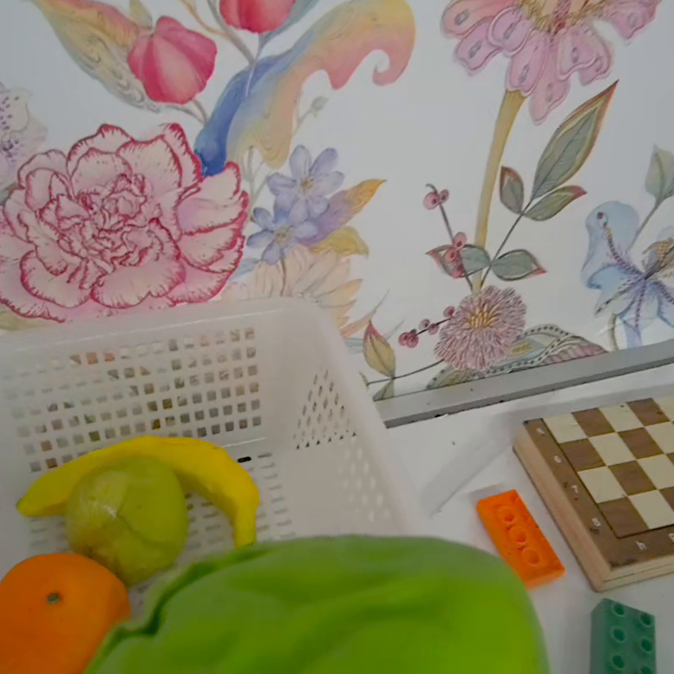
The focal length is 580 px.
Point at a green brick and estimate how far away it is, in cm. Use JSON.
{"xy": [621, 666], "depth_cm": 34.3}
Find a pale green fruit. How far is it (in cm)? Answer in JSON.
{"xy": [127, 516], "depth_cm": 32.8}
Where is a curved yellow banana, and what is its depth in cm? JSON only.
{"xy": [173, 454], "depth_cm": 39.0}
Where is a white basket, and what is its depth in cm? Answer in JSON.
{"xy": [137, 322], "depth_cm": 38.7}
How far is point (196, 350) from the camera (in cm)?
40.1
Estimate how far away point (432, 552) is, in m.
0.078
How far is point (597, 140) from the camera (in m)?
0.430
